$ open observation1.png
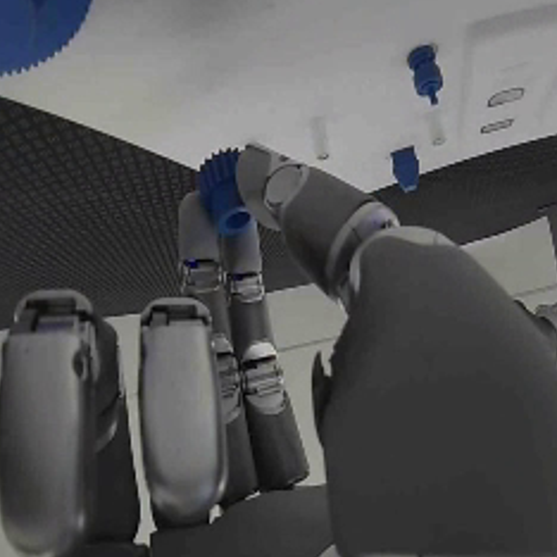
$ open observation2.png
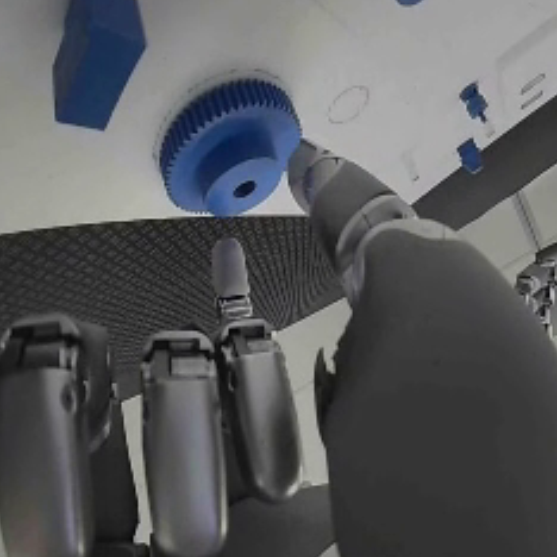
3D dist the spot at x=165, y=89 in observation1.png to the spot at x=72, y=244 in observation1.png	19.5 cm.
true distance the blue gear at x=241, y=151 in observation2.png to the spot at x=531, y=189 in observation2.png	154.7 cm.
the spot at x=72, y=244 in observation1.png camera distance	25.9 cm.
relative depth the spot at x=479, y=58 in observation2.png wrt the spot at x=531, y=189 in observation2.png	-97.6 cm.
